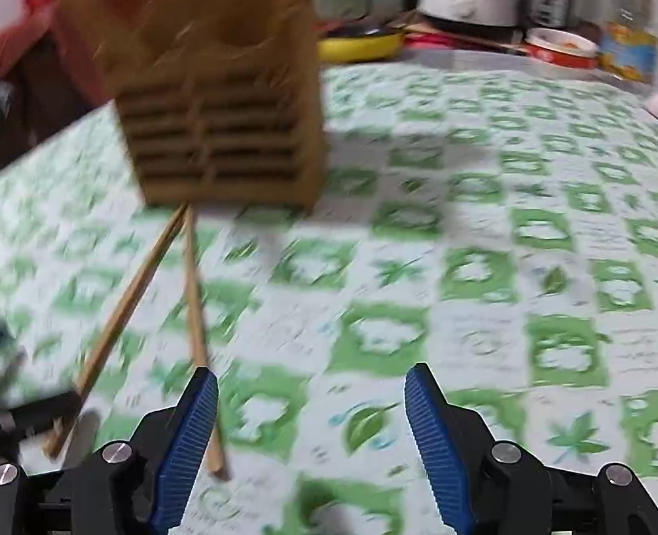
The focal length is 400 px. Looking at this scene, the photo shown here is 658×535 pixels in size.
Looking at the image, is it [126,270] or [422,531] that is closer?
[422,531]

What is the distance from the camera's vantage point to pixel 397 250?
236mm

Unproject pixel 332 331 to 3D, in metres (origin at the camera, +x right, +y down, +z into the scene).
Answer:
(0.002, 0.031, 0.196)

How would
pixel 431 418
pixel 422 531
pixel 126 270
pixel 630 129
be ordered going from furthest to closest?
pixel 630 129 > pixel 126 270 > pixel 422 531 > pixel 431 418

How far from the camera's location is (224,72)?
0.712 feet

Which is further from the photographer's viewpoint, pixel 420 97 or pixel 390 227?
pixel 420 97

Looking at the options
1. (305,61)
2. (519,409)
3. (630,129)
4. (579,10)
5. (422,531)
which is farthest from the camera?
(579,10)

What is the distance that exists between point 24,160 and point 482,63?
727 millimetres

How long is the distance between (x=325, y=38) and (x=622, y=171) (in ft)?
1.77

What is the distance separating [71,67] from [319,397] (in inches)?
71.39

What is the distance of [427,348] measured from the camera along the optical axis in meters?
0.18

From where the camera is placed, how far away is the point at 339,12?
31.09 inches

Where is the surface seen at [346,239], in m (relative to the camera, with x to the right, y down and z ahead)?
(0.011, -0.017, 0.248)

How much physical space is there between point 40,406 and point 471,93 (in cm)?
51.4

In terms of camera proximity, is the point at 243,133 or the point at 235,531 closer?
the point at 235,531

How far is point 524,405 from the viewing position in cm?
15.4

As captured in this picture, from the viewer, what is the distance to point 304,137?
0.788ft

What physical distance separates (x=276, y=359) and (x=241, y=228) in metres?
0.11

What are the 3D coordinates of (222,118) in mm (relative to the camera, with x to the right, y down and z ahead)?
(-68, -96, 240)

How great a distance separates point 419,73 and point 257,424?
0.52 meters

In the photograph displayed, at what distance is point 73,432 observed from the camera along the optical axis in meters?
0.15

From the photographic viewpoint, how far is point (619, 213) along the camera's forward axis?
24.6 centimetres

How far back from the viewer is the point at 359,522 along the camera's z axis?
0.13 meters
